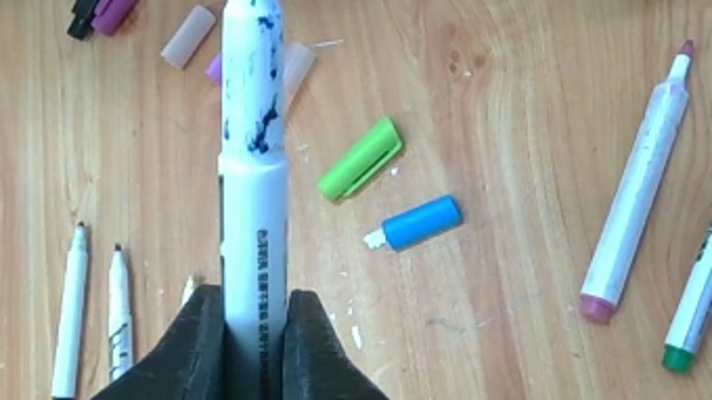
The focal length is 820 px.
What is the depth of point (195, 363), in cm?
10.4
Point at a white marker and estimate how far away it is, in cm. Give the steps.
Position in the image: (602, 292)
Edge pixels: (591, 318), (689, 42)
Size in pixels = √((689 − 591)² + (318 − 42)²) = 293 px
Actual size ≈ 11.2 cm
Depth = focal length × actual size / size in pixels = 820 × 11.2 / 293 = 31.3 cm
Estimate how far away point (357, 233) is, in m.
0.34
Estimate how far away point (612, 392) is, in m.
0.29
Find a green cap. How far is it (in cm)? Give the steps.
Position in the image: (373, 151)
Edge pixels: (326, 196), (395, 130)
Size in pixels = √((395 − 326)² + (196 − 130)²) = 95 px
Actual size ≈ 4.0 cm
Depth = focal length × actual size / size in pixels = 820 × 4.0 / 95 = 34.5 cm
